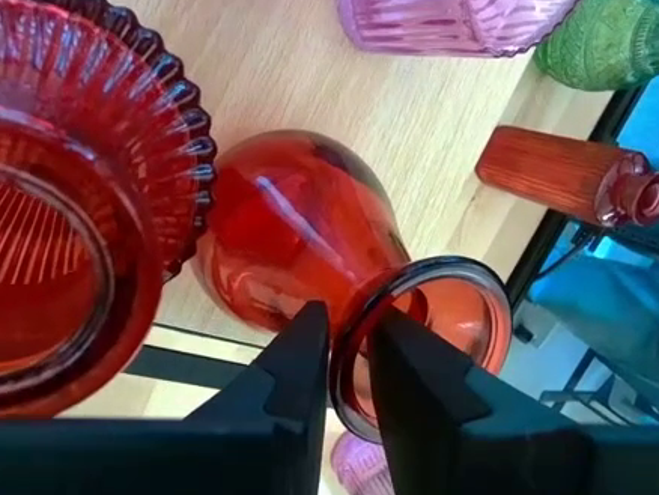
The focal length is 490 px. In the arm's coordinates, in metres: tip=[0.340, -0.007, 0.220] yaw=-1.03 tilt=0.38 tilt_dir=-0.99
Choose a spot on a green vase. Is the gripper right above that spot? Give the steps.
Green vase: at (631, 35)
Where the gripper would land: (309, 285)
Error right in the image ≈ 0.288 m
Error up in the image ≈ 0.073 m
Image right, in the arm's axes = (cos(yaw), sin(yaw)) = (cos(-1.03), sin(-1.03)) = (0.515, -0.857)
Image up, in the arm's axes = (-sin(yaw), cos(yaw)) = (0.857, 0.515)
Move = error right * image right + error up * image up = 0.288 * (0.515, -0.857) + 0.073 * (0.857, 0.515) = (0.211, -0.209) m
Target = tip + move = (0.340, -0.007) + (0.211, -0.209) = (0.551, -0.216) m
Length of the move = sqrt(0.211^2 + (-0.209)^2) = 0.297 m
Lined up (within 0.02 m)? 0.297 >= 0.02, so no
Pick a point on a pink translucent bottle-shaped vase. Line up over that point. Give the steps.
Pink translucent bottle-shaped vase: at (423, 6)
Where the gripper would land: (309, 285)
Error right in the image ≈ 0.041 m
Error up in the image ≈ 0.070 m
Image right, in the arm's axes = (cos(yaw), sin(yaw)) = (cos(-1.03), sin(-1.03)) = (0.515, -0.857)
Image up, in the arm's axes = (-sin(yaw), cos(yaw)) = (0.857, 0.515)
Move = error right * image right + error up * image up = 0.041 * (0.515, -0.857) + 0.070 * (0.857, 0.515) = (0.081, 0.001) m
Target = tip + move = (0.340, -0.007) + (0.081, 0.001) = (0.421, -0.006) m
Length of the move = sqrt(0.081^2 + 0.001^2) = 0.081 m
Lined up to begin with (within 0.02 m)? 0.081 >= 0.02, so no
